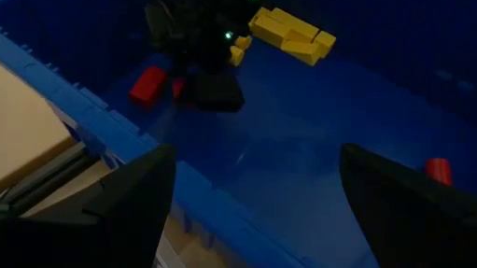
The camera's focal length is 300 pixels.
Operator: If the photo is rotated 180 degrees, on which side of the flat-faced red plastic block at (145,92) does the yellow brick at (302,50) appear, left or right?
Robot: left
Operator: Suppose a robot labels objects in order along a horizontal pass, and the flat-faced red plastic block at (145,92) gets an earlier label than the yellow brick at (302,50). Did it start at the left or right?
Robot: left
